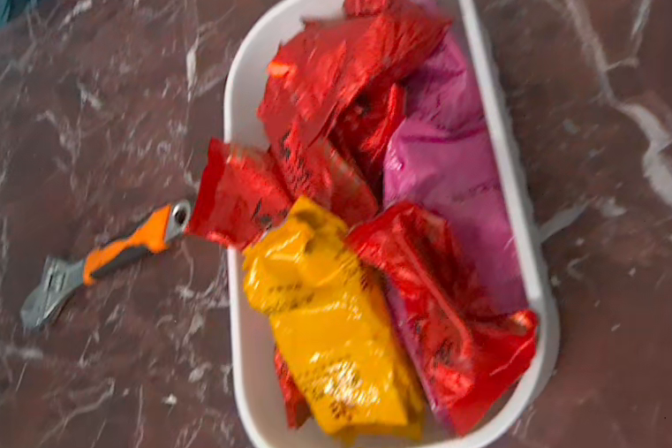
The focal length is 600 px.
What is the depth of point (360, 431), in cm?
27.8
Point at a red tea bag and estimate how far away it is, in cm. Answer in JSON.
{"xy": [471, 346], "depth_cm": 22.3}
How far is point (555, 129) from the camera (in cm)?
32.2
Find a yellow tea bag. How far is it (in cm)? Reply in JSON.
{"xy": [313, 287], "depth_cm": 26.4}
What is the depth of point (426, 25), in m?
0.27
